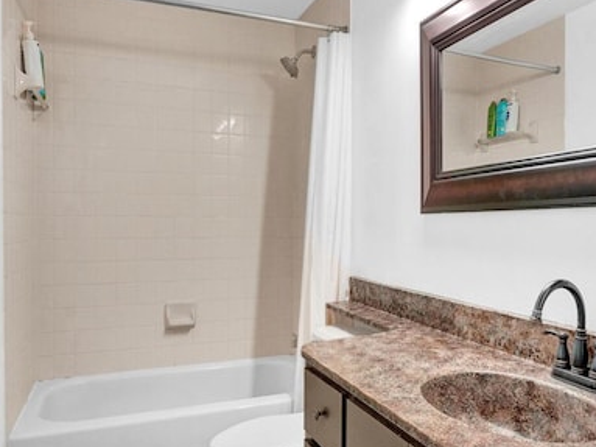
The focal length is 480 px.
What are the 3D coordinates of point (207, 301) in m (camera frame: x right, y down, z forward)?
(-0.54, 0.48, 2.93)

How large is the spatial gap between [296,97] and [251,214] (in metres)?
0.80

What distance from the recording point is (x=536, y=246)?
124cm

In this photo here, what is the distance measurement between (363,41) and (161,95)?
1290 millimetres

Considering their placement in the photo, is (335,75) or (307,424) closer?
(307,424)

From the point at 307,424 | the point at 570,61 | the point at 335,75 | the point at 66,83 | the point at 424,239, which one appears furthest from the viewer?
the point at 66,83

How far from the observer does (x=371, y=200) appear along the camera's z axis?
209cm

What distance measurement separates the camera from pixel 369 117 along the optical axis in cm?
210

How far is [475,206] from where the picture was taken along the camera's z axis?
1.45 metres

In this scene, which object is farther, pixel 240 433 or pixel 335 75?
pixel 335 75

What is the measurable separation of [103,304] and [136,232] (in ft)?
1.44

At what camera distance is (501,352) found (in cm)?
128

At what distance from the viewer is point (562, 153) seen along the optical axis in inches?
45.0

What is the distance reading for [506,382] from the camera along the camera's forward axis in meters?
1.10

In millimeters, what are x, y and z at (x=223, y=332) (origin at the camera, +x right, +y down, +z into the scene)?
(-456, 677, 2959)

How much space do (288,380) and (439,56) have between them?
207 cm

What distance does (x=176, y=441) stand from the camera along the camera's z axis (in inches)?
83.4

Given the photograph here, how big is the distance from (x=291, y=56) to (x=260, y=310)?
5.41ft

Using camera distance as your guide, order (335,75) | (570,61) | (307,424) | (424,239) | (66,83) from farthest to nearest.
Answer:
(66,83)
(335,75)
(424,239)
(307,424)
(570,61)

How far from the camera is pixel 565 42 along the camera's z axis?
3.81ft

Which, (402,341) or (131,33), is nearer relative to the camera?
(402,341)

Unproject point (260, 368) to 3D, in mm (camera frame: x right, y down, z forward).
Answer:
(-227, 907, 2966)

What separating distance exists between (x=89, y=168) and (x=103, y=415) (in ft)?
4.44
